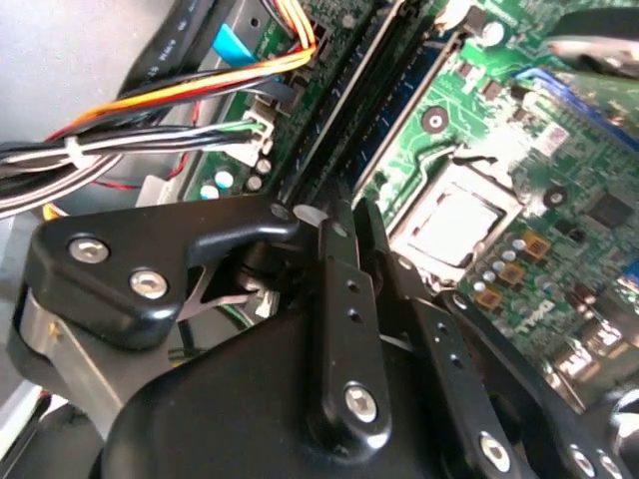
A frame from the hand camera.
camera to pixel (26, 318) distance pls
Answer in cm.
7 centimetres
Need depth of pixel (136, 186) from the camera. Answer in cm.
19 centimetres
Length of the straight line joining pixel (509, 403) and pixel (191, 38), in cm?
13 centimetres
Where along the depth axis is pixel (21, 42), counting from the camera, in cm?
16 centimetres
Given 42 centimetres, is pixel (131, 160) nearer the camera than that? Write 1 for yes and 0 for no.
1
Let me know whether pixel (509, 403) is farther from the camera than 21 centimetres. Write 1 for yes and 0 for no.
0
